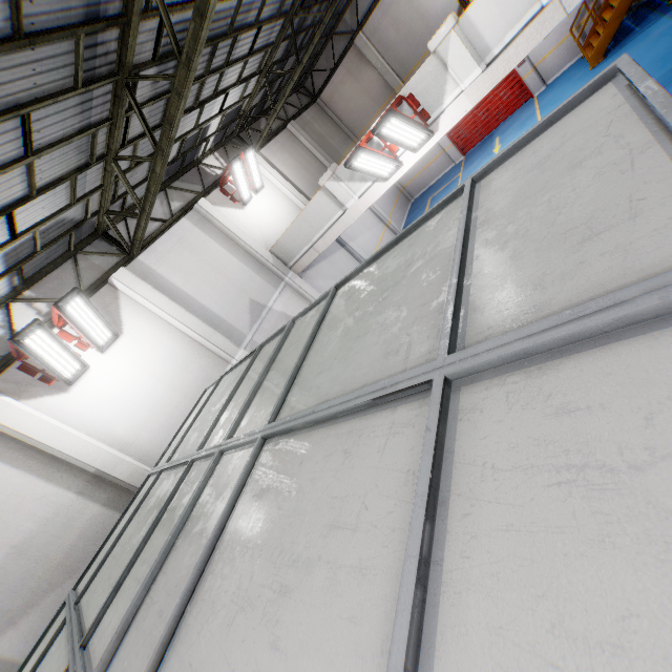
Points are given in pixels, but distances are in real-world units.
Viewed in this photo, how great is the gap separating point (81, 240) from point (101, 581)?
8254 mm

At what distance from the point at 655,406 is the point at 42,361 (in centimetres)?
925

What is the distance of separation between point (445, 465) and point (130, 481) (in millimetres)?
8553

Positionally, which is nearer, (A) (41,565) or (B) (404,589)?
(B) (404,589)

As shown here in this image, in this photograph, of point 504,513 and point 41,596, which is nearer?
point 504,513

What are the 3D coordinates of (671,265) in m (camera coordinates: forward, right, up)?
(1.05, 1.05, 0.22)

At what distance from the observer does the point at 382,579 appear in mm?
1165

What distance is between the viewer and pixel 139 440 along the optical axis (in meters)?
8.14

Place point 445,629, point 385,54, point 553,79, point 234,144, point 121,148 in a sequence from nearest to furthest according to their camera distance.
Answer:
point 445,629 → point 121,148 → point 234,144 → point 553,79 → point 385,54

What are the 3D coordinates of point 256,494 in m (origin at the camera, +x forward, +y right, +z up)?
(2.36, -0.56, -1.11)

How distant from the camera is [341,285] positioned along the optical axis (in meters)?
4.01

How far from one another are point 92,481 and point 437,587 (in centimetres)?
884

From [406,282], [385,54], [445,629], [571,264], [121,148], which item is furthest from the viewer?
[385,54]

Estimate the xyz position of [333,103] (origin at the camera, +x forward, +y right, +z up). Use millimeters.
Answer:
(18891, -148, 13076)

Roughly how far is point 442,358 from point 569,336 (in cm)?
53

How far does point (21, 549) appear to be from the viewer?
6.39 meters

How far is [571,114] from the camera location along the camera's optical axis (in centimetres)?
216

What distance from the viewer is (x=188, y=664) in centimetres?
175

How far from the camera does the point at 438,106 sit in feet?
25.2

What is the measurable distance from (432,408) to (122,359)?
9234mm

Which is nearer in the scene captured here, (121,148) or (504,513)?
(504,513)

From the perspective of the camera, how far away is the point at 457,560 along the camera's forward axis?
1008 mm

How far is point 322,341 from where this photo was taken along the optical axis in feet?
10.8
